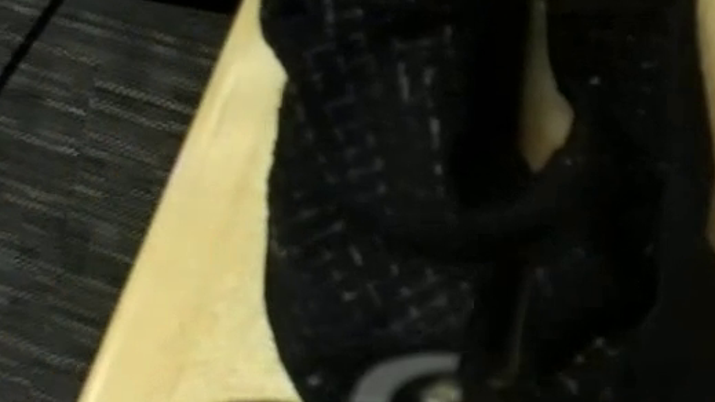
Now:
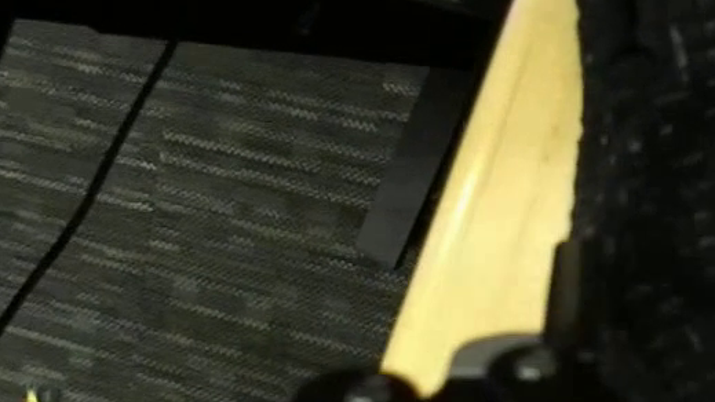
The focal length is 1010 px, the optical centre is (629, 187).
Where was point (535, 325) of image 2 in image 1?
[251, 257]
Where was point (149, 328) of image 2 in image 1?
[67, 271]
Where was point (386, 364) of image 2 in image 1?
[126, 283]
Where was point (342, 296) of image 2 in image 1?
hidden
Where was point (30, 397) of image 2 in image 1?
out of view
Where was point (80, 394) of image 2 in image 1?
out of view
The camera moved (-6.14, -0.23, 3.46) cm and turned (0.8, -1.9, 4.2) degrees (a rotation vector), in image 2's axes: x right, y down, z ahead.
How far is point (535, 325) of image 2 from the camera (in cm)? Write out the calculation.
In image 1: (251, 257)
Lens distortion: small
Corrected for the turn = (251, 257) rotated by (-0.8, 1.9, -4.2) degrees = (295, 296)
Shift in x = 295 - 535 = -240 px
Pixels from centre = 295 - 629 = -334 px
Depth = (focal length * move right - pixels from centre * move ahead) / shift = (1010 * (-6.14) - (-334) * 3.46) / (-240) = (-6201.4 - (-1155.64)) / (-240) = -5045.76 / (-240) = 21.0 cm
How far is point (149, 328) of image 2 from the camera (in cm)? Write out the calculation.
In image 1: (67, 271)
Lens distortion: small
Corrected for the turn = (67, 271) rotated by (-0.8, 1.9, -4.2) degrees = (117, 323)
Shift in x = 117 - 149 = -32 px
Pixels from centre = 117 - 629 = -512 px
Depth = (focal length * move right - pixels from centre * move ahead) / shift = (1010 * (-6.14) - (-512) * 3.46) / (-32) = (-6201.4 - (-1771.52)) / (-32) = -4429.88 / (-32) = 138.4 cm
